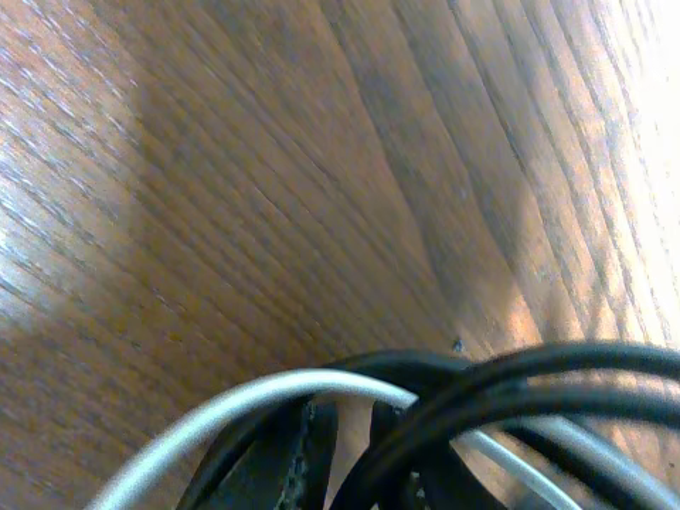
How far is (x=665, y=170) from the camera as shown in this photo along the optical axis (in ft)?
0.49

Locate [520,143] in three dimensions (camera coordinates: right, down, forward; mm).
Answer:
(46, -28, 115)

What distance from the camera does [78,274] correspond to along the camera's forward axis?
0.07m

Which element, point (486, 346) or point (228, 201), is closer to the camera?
point (228, 201)

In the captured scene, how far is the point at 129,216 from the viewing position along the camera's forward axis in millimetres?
75

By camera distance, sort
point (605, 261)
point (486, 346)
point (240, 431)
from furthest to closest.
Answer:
point (605, 261), point (486, 346), point (240, 431)

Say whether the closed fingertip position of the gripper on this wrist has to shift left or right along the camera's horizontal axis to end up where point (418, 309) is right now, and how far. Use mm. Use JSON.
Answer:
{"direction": "right", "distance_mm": 18}

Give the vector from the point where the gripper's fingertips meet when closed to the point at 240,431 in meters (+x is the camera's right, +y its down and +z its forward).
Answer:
(-0.020, 0.000, -0.007)

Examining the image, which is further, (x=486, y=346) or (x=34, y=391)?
(x=486, y=346)

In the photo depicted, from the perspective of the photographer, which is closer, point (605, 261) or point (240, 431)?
point (240, 431)

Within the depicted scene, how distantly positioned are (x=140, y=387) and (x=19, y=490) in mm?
24

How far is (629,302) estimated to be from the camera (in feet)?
0.51

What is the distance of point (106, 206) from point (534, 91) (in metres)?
0.10

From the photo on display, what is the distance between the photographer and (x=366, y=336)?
0.337ft

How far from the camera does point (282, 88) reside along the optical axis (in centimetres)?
8.4

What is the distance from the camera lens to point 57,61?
6.7 cm

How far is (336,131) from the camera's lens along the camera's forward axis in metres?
0.09

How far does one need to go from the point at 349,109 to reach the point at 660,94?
0.11 meters

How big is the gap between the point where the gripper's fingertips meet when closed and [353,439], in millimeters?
13

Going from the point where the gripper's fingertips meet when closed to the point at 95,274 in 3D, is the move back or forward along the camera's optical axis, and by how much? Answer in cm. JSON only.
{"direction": "back", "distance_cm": 2.1}

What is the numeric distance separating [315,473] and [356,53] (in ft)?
0.24

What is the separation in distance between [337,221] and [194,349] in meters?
0.04

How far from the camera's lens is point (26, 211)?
0.225 ft

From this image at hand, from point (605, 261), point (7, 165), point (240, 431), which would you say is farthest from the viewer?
point (605, 261)

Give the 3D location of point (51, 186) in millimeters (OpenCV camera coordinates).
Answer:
(-43, -10, 70)

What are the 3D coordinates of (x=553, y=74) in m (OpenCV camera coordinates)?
(0.055, -0.046, 0.116)

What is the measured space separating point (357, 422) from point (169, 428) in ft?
0.13
